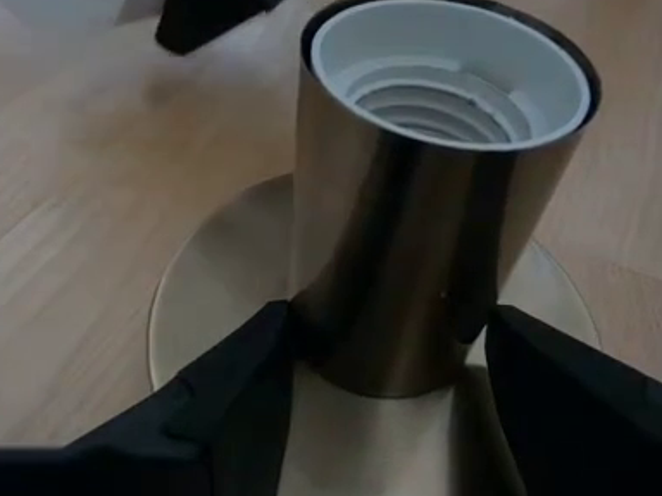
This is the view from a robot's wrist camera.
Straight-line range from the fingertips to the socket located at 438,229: 3.6 centimetres.
